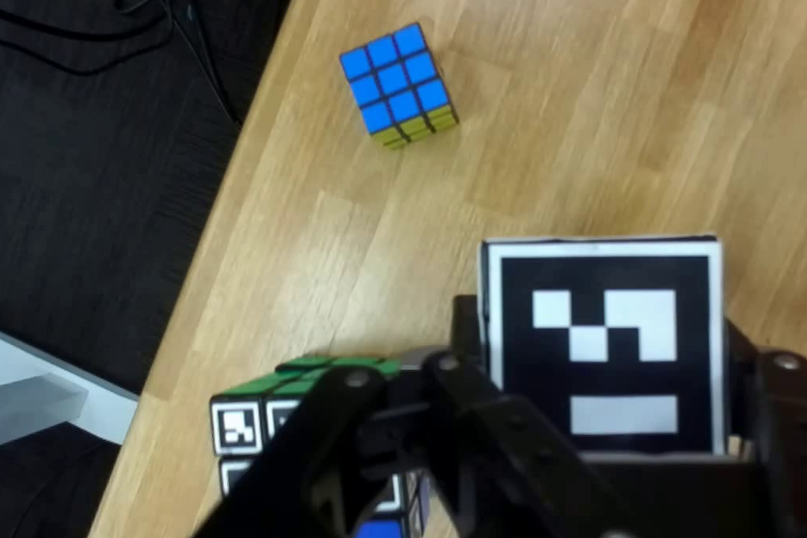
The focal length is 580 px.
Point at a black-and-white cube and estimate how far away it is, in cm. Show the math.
Pixel: (601, 308)
Edge pixels: (488, 348), (722, 344)
Size in pixels = √((722 − 488)² + (348 − 344)²) = 234 px
True size ≈ 5.1 cm
Distance = focal length × true size ÷ size in pixels = 580 × 5.1 ÷ 234 = 12.6 cm
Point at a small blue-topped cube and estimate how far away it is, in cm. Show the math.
Pixel: (391, 71)
Edge pixels: (377, 38), (419, 138)
Size in pixels = √((419 − 377)² + (138 − 38)²) = 108 px
True size ≈ 3.5 cm
Distance = focal length × true size ÷ size in pixels = 580 × 3.5 ÷ 108 = 18.8 cm
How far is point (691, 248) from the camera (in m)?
0.127
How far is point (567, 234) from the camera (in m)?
0.213
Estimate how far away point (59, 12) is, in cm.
102.7
